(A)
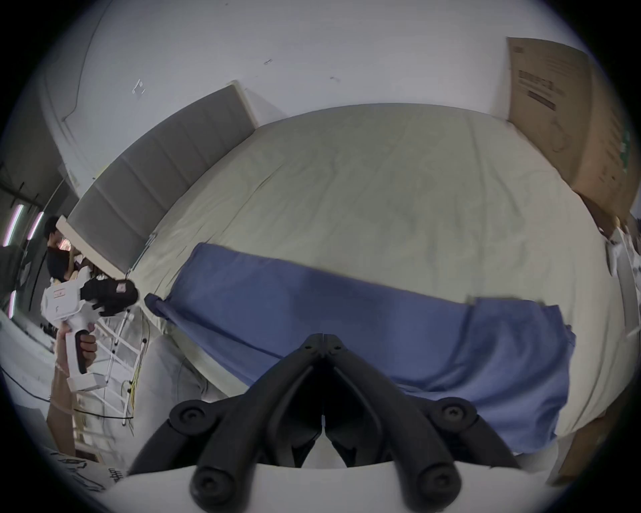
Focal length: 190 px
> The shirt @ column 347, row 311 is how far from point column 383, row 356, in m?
Close to 0.07 m.
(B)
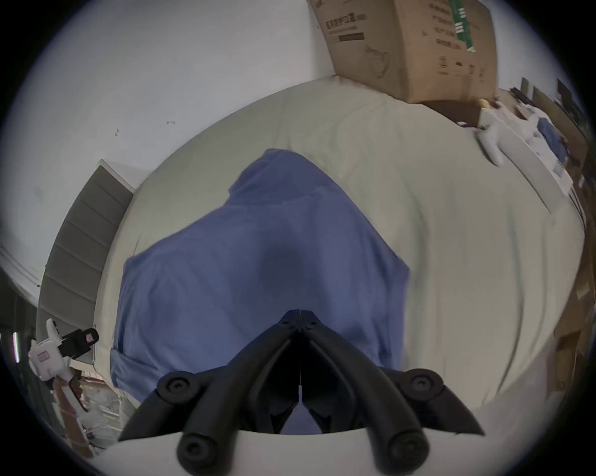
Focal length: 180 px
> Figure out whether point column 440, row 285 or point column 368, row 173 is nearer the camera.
Pretty sure it's point column 440, row 285.
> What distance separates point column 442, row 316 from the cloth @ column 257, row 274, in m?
I'd say 0.22 m.
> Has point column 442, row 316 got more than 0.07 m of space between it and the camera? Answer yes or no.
Yes
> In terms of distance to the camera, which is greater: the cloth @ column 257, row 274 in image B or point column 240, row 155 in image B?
Probably point column 240, row 155 in image B.
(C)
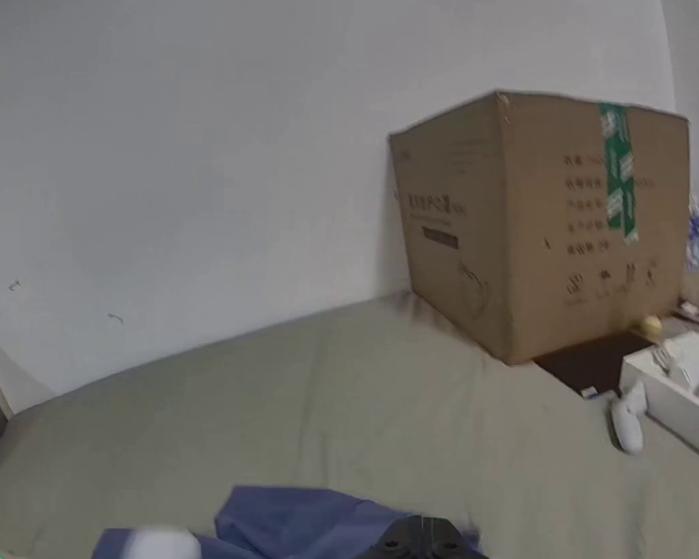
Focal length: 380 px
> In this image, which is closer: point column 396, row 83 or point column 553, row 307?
Closer: point column 553, row 307
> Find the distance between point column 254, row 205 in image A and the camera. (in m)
Close to 0.40 m.
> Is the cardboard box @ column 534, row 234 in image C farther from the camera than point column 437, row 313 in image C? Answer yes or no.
No
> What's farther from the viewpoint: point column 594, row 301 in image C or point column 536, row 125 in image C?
Point column 594, row 301 in image C is more distant.
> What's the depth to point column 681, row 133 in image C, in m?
The depth is 0.60 m.
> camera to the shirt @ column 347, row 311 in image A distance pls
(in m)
0.21 m or so.
